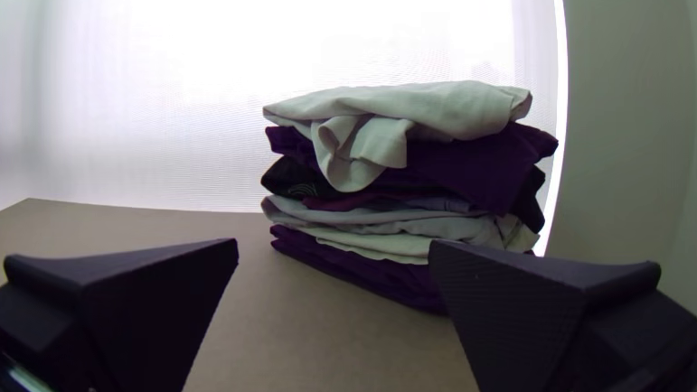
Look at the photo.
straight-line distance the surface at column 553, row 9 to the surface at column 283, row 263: 33.0 inches
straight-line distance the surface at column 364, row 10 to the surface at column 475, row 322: 24.7 inches
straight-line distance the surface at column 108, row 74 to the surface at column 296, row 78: 18.9 inches
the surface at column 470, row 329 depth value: 3.0 inches
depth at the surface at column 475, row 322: 2.9 inches
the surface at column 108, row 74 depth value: 21.3 inches
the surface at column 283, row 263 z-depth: 15.6 inches
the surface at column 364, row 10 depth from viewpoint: 21.6 inches
